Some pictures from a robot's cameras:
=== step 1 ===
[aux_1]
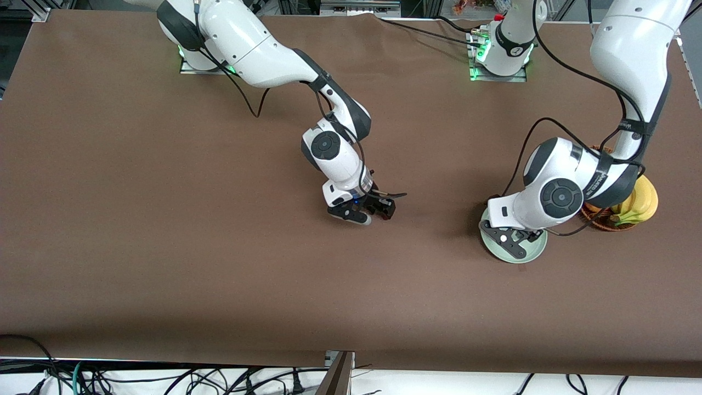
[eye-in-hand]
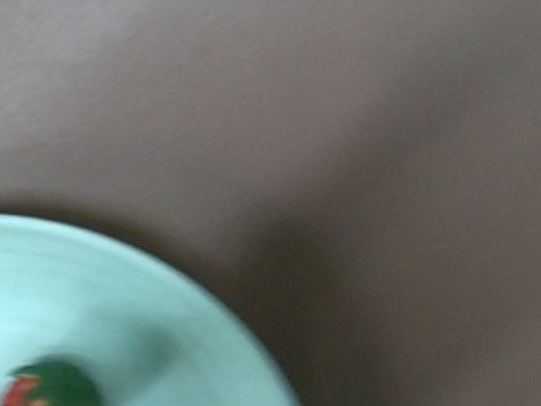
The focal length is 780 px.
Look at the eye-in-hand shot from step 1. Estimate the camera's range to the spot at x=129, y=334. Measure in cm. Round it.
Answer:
about 23 cm
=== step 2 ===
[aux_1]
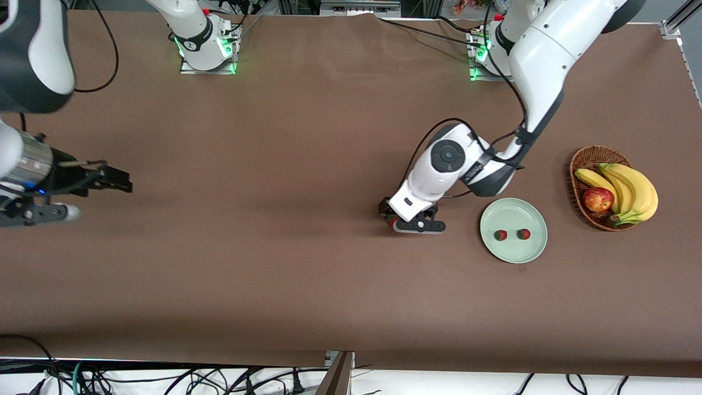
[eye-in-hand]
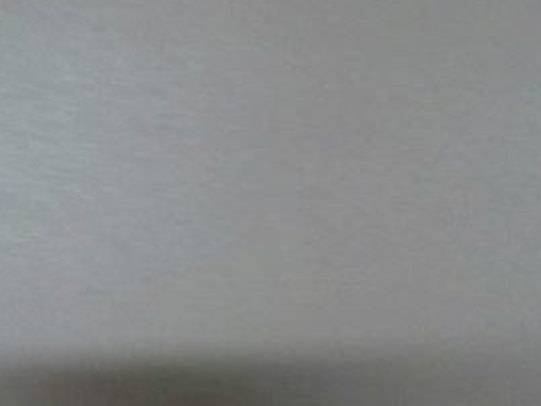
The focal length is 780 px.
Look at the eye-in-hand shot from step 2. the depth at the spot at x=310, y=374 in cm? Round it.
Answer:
about 22 cm
